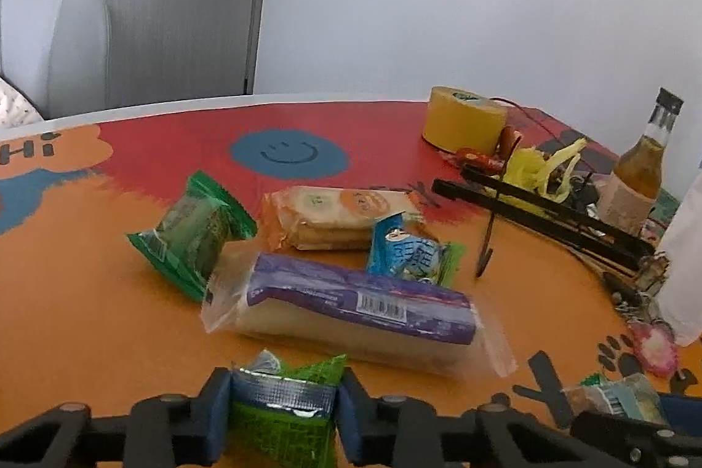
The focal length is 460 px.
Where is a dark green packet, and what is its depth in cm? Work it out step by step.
Position in the image: (191, 233)
Endpoints: (160, 273), (234, 198)
Apparent size = √((234 − 160)² + (273 − 198)²) = 105 px
Real size ≈ 5.5 cm
Distance from the camera = focal length × real size / apparent size = 460 × 5.5 / 105 = 24.1 cm
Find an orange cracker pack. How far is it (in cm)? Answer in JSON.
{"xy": [339, 218], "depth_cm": 25.3}
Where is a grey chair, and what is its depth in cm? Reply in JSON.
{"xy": [5, 42], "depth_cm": 71.3}
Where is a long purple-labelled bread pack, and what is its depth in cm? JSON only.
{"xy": [351, 313], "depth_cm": 19.2}
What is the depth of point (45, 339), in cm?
19.4
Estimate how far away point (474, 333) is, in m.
0.192
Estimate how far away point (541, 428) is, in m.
0.083
